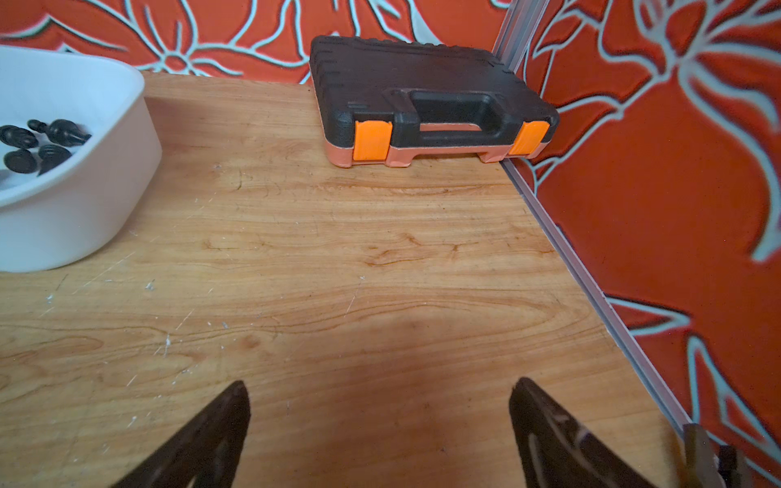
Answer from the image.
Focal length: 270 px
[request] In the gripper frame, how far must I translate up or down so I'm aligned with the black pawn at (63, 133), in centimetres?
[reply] up by 5.8
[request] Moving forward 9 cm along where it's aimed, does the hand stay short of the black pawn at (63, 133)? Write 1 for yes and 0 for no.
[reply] 1
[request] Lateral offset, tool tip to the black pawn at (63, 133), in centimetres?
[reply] left by 27.5
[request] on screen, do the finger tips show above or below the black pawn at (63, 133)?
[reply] below
